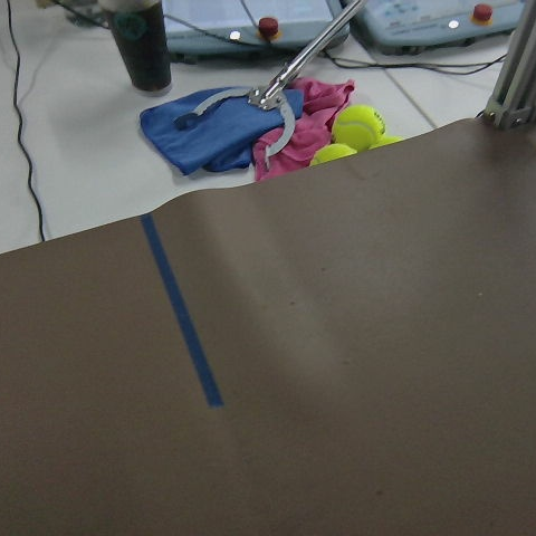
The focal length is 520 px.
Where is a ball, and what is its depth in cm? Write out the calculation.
Position in the image: (360, 125)
Opposite edges: (337, 118), (382, 135)
Apparent size = √((382 − 337)² + (135 − 118)²) = 48 px
Physical size ≈ 6.1 cm
Depth = focal length × physical size / apparent size = 520 × 6.1 / 48 = 66.1 cm
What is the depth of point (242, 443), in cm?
35.5
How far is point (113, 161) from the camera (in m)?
0.65
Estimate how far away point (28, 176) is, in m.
0.63
